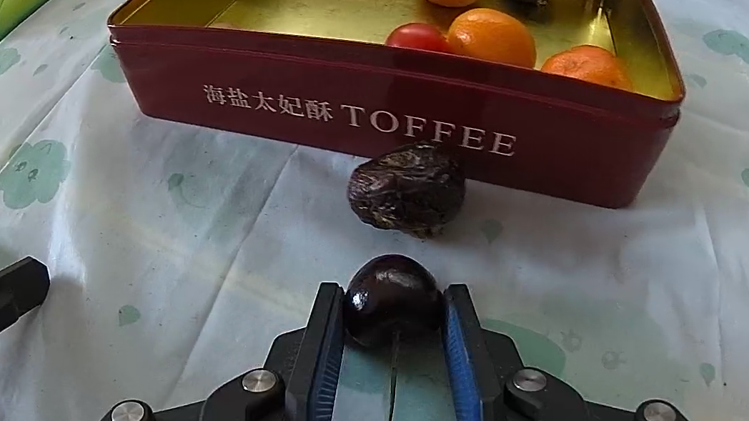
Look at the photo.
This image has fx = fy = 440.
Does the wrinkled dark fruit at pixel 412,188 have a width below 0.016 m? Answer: No
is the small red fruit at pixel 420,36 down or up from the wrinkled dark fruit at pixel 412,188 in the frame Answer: Up
